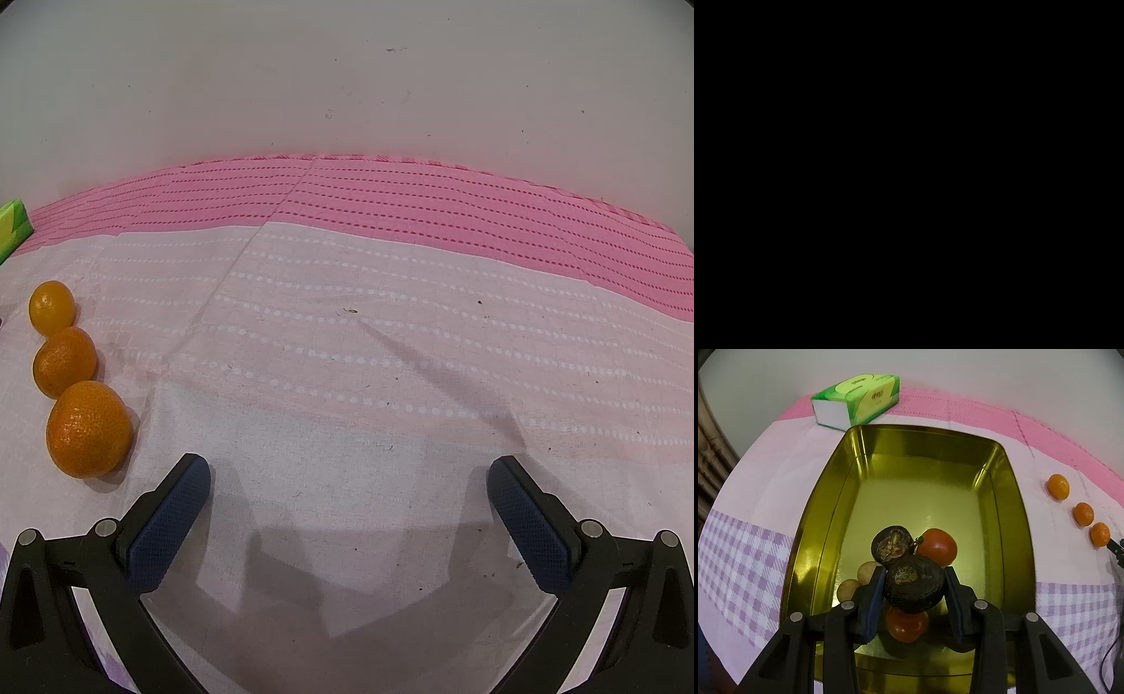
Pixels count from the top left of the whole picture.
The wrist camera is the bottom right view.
How far is the gold tray at <823, 514> from the dark fruit at <914, 583>? About 103 mm.
How much distance separates the camera from the dark fruit at <914, 583>? 100 mm, roughly.
Check the photo: how much farther is the surface at <791, 410> than the surface at <1005, 648>? Depth difference is 260 mm.
Distance from camera to the gold tray at <823, 514>: does it exceed 270 mm? No.
please estimate depth for the surface at <855, 578> It's about 144 mm away.
If you measured from the camera, would the surface at <910, 541> or the surface at <784, 493> be closer? It's the surface at <910, 541>.
Which is farther out, the surface at <781, 440> or the surface at <1018, 591>? The more distant is the surface at <781, 440>.
